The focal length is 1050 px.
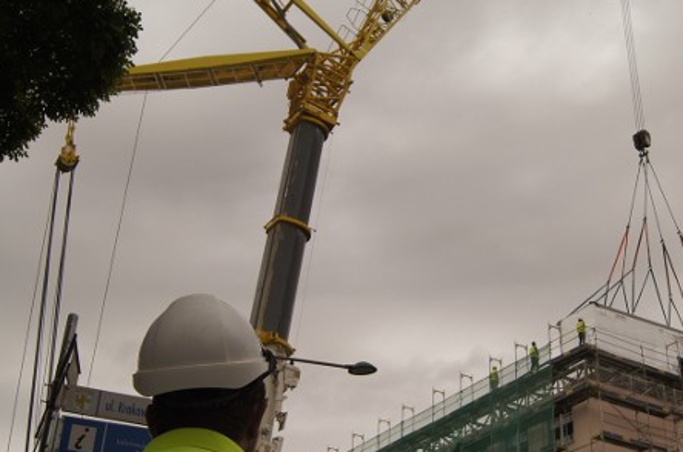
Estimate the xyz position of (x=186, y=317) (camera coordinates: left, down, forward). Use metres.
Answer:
(0.31, 0.19, 2.17)

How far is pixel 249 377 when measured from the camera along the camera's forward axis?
6.95 ft

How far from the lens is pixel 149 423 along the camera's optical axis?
213 cm

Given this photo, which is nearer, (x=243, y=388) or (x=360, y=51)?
(x=243, y=388)

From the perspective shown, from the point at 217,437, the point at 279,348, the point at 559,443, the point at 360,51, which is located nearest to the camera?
the point at 217,437

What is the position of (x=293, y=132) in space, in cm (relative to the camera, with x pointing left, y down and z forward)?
(121, -237, 2710)

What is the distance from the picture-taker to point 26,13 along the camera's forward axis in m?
9.59

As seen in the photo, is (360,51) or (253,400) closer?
(253,400)

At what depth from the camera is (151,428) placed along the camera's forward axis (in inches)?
83.4

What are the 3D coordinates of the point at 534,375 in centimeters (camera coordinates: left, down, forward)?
(-792, 617, 4253)

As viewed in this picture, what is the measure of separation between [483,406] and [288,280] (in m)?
25.3

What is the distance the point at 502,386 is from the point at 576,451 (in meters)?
4.40

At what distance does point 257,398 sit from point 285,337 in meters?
17.6

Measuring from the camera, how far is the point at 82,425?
12110 mm

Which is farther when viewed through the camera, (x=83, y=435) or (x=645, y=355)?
(x=645, y=355)

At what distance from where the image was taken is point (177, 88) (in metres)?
34.0

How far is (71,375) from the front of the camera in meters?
12.5

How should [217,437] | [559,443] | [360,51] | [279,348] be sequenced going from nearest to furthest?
[217,437]
[279,348]
[360,51]
[559,443]

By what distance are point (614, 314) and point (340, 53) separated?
2049cm

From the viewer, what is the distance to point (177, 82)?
33.9 m

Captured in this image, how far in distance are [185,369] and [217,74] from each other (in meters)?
31.9

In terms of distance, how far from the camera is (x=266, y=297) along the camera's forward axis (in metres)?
20.3

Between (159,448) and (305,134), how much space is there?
25.0 m
